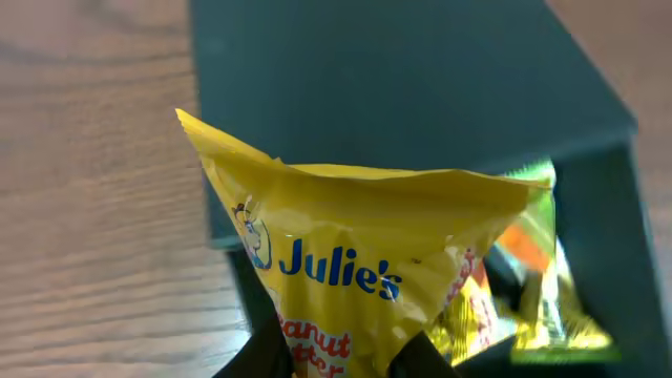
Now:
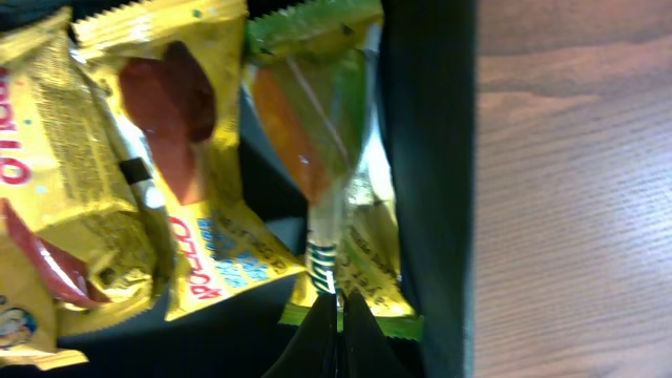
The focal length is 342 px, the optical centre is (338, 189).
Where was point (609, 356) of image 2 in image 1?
out of view
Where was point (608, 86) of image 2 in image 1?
out of view
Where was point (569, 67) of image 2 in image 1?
[656, 219]
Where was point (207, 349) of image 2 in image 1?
out of view
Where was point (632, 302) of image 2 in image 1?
out of view
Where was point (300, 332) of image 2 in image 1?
on the gripper
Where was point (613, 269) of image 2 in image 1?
out of view
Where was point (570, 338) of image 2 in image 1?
out of view
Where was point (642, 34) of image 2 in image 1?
out of view
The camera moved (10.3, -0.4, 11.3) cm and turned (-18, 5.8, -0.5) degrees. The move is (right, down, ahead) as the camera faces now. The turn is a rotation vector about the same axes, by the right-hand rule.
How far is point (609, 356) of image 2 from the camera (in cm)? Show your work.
Match in image 1: out of view, so can't triangulate
Depth ≈ 21.0 cm
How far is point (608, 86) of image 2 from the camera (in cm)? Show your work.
Match in image 1: out of view, so can't triangulate
Depth ≈ 14.6 cm
